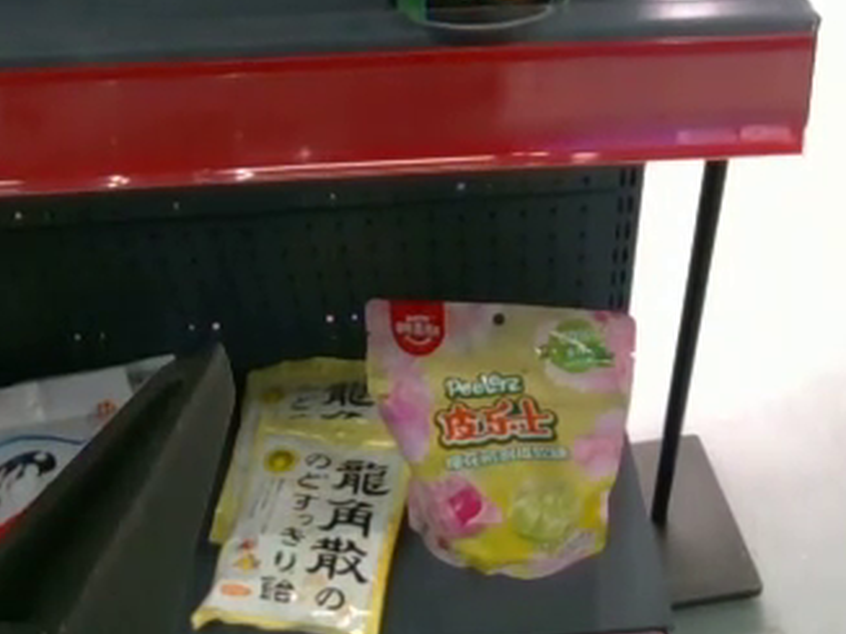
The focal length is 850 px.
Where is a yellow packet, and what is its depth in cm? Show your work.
Pixel: (500, 379)
Opposite edges: (395, 436), (622, 444)
Size in the image = sqrt((622 - 395)^2 + (444 - 436)^2) = 227 px
Real size ≈ 15.2 cm
Depth = focal length * real size / size in the image = 850 * 15.2 / 227 = 56.9 cm
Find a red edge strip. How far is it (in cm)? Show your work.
Pixel: (63, 130)
Opposite edges: (236, 60), (242, 182)
Size in the image = sqrt((242 - 236)^2 + (182 - 60)^2) = 122 px
Real size ≈ 3.8 cm
Depth = focal length * real size / size in the image = 850 * 3.8 / 122 = 26.5 cm
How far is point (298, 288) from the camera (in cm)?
73.5
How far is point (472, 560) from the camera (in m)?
0.630
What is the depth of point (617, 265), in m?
0.742
